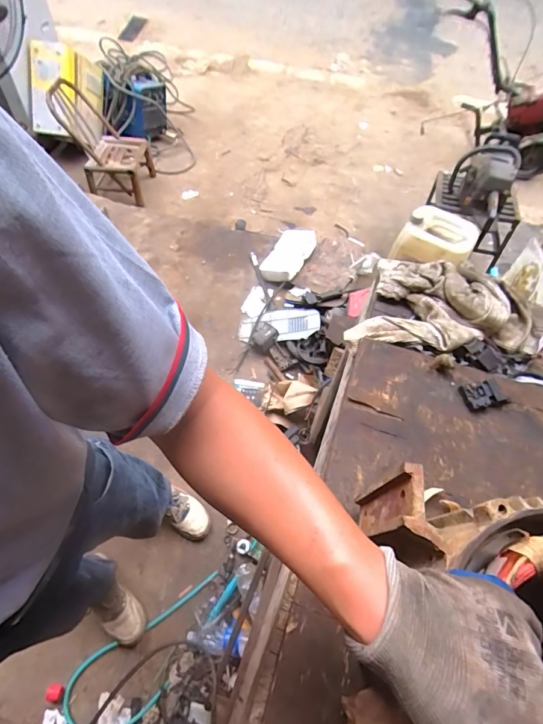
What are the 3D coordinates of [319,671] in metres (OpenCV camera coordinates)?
(0.056, 0.362, 0.454)

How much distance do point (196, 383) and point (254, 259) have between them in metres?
1.698

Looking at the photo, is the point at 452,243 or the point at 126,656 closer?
the point at 126,656

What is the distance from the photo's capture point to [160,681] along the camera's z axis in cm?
110.0

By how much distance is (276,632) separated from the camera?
18.85 inches

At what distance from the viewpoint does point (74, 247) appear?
19.3 cm

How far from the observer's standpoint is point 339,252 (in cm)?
191.1

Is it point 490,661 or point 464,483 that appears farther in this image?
point 464,483

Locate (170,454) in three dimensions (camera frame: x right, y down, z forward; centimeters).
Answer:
(-8.8, 8.0, 33.6)

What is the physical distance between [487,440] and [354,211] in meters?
2.051

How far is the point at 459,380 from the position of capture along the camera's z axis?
643 millimetres

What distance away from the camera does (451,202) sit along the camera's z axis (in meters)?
1.797

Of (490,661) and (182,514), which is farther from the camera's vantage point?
(182,514)

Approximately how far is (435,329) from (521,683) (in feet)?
1.674

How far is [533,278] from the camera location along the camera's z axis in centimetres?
139.1

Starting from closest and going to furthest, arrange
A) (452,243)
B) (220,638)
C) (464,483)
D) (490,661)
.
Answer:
1. (490,661)
2. (464,483)
3. (220,638)
4. (452,243)

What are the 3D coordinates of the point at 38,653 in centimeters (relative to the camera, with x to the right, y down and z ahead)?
(-68.8, 85.8, 114.1)

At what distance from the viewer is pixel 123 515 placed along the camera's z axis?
0.625 meters

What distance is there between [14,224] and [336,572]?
27.4 centimetres

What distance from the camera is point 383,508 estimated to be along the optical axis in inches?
16.63

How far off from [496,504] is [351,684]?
29.5cm

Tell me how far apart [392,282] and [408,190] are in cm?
198.2

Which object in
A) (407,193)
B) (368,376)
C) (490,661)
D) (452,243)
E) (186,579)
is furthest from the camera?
(407,193)
